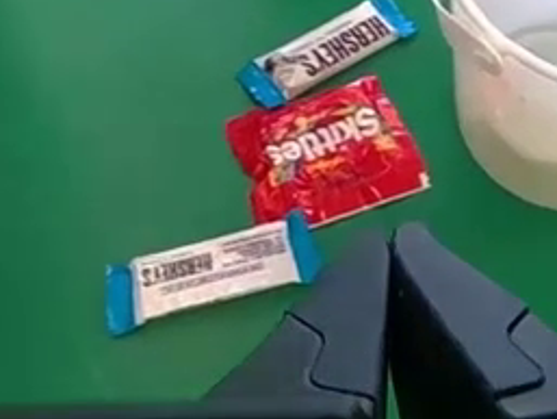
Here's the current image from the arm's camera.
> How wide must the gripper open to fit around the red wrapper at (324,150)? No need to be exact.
Roughly 78 mm
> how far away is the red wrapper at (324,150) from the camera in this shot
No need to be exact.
Roughly 336 mm
